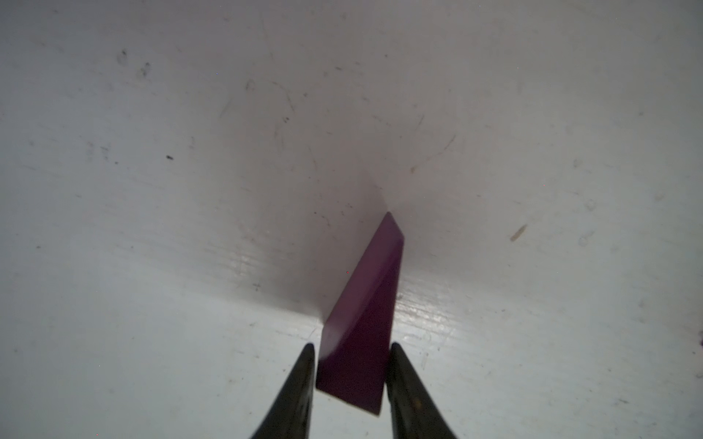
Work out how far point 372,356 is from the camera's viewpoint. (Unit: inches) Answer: 3
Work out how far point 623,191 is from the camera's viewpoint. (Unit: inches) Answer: 4
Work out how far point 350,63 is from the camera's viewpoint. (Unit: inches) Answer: 3
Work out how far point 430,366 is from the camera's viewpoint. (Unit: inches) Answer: 5
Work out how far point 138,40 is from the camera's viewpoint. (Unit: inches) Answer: 3
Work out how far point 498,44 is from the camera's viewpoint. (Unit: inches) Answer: 3
